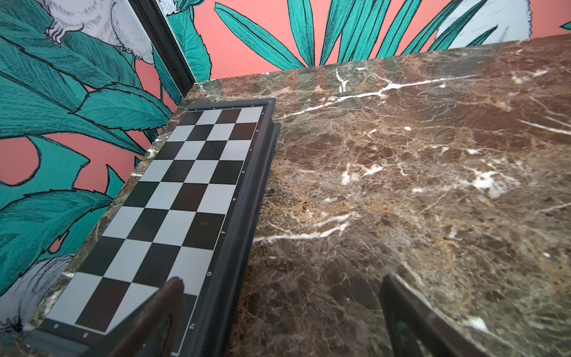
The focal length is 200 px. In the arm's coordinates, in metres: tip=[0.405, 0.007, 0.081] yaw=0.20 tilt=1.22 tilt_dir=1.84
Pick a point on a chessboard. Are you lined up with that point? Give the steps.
Chessboard: pixel (171, 227)
Spot straight below the gripper: (295, 316)
Gap right in the picture ≈ -0.094 m
Gap up in the picture ≈ 0.056 m
Picture right, in the arm's axes = (cos(yaw), sin(yaw)) = (cos(0.20), sin(0.20)) = (0.980, 0.199)
Picture up, in the arm's axes = (-sin(yaw), cos(yaw)) = (-0.199, 0.980)
Move = gap right × picture right + gap up × picture up = -0.094 × (0.980, 0.199) + 0.056 × (-0.199, 0.980) = (-0.103, 0.036) m
Goal = tip + move = (0.405, 0.007) + (-0.103, 0.036) = (0.302, 0.043) m
Length of the move = √((-0.103)² + 0.036²) = 0.109 m
Lined up (within 0.02 m)? 0.109 ≥ 0.02, so no
